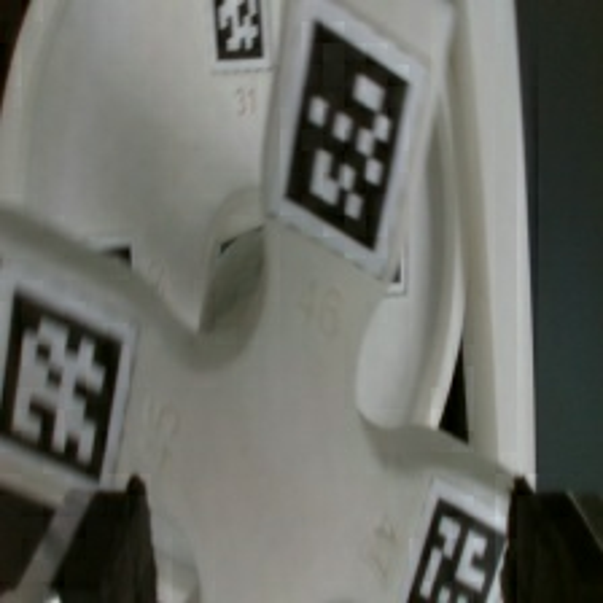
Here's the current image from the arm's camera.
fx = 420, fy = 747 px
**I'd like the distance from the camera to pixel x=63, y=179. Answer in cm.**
The camera sees pixel x=63, y=179 at a depth of 17.9 centimeters.

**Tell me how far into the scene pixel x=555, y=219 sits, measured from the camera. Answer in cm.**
The camera is separated from pixel x=555, y=219 by 22.4 centimeters.

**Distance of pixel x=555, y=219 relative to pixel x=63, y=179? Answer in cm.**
Pixel x=63, y=179 and pixel x=555, y=219 sit about 23.7 centimeters from each other.

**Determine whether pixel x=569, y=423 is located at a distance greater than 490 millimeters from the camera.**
no

